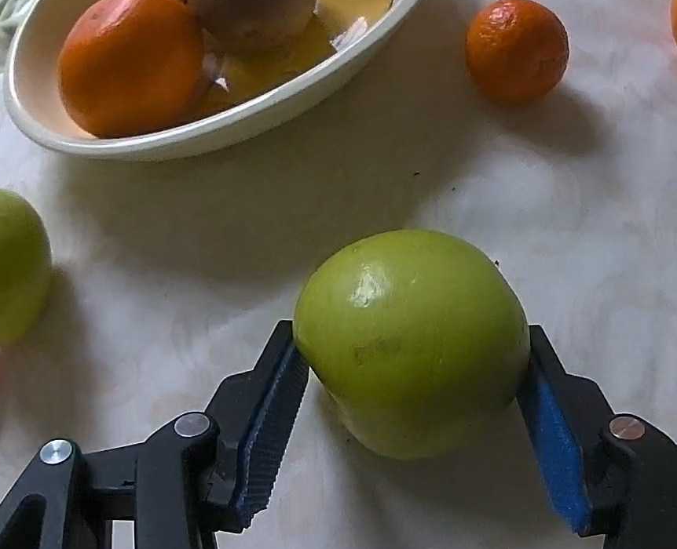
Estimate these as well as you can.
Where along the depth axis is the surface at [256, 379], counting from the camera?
approx. 9.5 centimetres
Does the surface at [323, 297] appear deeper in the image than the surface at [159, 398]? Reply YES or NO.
NO
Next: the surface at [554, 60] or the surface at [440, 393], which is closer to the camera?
the surface at [440, 393]
